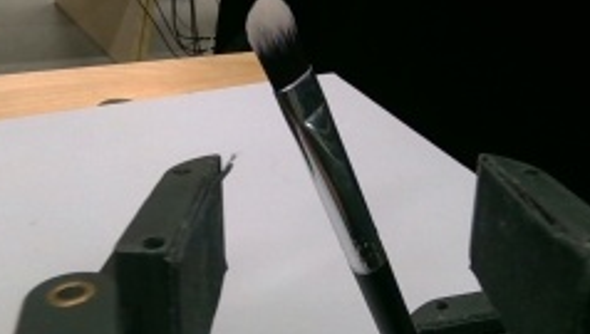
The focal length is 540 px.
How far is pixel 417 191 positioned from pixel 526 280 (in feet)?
1.288

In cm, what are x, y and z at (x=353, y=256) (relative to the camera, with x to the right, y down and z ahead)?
(1.1, 1.7, 10.1)

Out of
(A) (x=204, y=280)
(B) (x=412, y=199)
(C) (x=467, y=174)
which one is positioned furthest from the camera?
(C) (x=467, y=174)

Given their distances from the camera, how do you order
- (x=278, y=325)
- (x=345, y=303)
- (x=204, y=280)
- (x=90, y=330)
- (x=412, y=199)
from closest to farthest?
(x=90, y=330)
(x=204, y=280)
(x=278, y=325)
(x=345, y=303)
(x=412, y=199)

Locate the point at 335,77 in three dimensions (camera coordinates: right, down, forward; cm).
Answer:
(4.7, -10.3, 62.3)

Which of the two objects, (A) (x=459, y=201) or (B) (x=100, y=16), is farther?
(B) (x=100, y=16)

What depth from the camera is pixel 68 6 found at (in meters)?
1.938

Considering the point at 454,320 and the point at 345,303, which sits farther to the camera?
the point at 345,303

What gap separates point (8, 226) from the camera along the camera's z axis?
0.303 m

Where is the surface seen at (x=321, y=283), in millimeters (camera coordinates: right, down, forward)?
(16, 74, 340)

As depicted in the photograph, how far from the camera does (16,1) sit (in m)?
1.916

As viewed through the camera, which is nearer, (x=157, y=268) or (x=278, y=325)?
(x=157, y=268)

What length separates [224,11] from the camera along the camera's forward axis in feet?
5.094

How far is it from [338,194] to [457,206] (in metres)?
0.394

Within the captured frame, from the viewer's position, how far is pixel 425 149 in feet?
1.759

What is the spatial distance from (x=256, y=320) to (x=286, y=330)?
0.058ft

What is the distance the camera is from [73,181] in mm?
347

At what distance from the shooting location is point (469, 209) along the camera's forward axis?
0.469 meters

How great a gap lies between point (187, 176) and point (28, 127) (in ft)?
1.098

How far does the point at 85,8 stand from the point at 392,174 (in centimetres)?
168.3

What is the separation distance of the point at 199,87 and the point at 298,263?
0.853 feet

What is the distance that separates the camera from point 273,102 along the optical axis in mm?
523

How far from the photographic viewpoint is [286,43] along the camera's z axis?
8.3 centimetres
